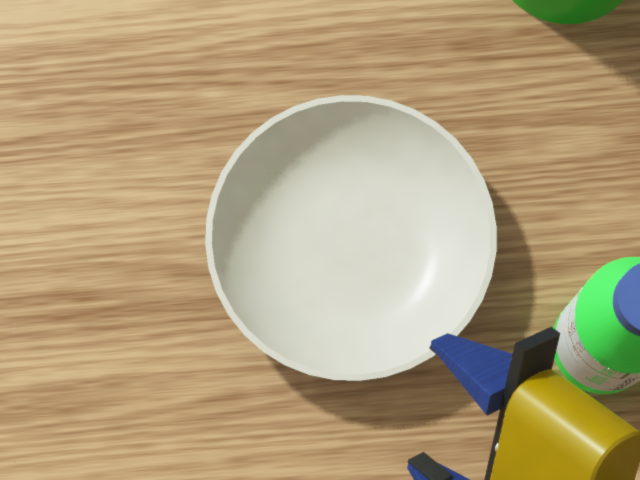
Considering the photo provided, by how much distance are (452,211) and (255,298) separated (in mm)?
104

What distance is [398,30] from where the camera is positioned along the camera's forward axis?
2.850 feet

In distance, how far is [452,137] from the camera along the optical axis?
826 millimetres

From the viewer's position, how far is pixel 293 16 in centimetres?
87.0

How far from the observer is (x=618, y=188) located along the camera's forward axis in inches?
33.55

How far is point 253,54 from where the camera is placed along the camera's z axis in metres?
0.867

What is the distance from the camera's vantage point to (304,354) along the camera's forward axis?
81.7 cm

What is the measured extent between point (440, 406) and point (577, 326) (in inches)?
4.14

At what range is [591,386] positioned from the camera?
0.814 meters

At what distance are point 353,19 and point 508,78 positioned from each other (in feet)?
0.273

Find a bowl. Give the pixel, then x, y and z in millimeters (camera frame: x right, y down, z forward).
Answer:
(350,237), at (15, -1, 844)

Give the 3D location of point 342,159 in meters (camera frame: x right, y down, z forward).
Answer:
(0.011, -0.040, 0.849)

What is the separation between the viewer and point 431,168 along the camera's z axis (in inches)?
33.09

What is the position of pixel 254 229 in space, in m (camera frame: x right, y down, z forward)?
(-0.032, -0.005, 0.840)

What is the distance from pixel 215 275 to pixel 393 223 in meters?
0.094
